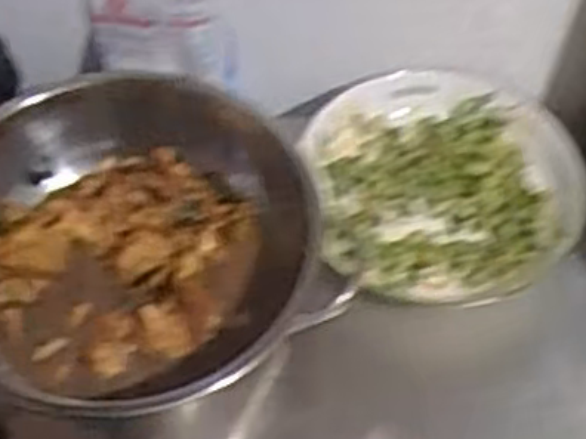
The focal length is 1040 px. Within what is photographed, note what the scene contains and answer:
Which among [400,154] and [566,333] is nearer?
[566,333]

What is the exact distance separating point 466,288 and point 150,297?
22.0 cm

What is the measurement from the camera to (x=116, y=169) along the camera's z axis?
0.781 m

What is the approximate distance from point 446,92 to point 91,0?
0.924ft

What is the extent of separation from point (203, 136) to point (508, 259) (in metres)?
0.244

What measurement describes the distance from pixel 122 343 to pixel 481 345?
0.249 meters

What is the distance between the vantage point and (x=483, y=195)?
76.7 cm

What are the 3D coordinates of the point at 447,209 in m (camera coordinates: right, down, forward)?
(0.114, -0.008, 0.765)

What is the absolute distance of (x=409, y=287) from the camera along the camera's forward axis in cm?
71.8

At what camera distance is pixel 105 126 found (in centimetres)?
77.4

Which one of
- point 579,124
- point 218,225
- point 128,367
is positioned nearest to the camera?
point 128,367

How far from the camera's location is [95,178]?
77.8 centimetres

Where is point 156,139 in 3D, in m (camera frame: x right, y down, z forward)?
(-0.104, -0.061, 0.785)

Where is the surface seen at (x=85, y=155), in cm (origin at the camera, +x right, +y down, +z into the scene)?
(-15.6, -4.8, 77.7)

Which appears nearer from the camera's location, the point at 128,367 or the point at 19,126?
the point at 128,367

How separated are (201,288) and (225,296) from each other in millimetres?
18

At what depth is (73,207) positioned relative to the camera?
76.7cm

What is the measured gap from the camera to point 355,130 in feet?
2.647

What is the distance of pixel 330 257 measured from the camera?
0.715 meters

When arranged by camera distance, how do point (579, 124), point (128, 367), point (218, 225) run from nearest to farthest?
point (128, 367) < point (218, 225) < point (579, 124)

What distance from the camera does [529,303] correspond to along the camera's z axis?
69.5cm

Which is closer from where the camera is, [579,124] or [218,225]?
[218,225]

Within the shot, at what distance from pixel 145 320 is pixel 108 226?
3.66 inches
